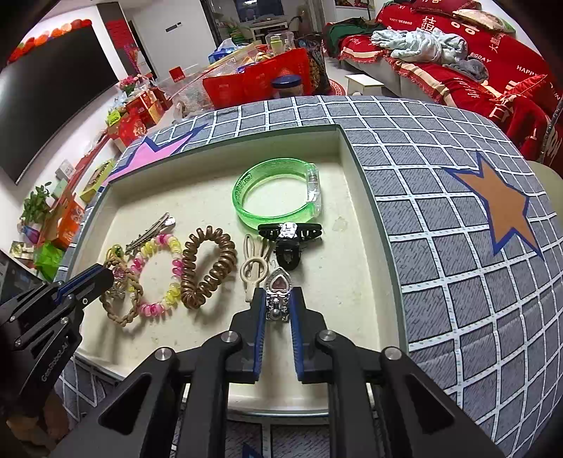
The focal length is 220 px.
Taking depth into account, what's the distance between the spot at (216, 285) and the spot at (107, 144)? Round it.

Roughly 225 centimetres in a straight line.

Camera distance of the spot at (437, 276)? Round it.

About 12 centimetres from the camera.

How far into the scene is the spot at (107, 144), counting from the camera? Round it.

Approximately 144 centimetres.

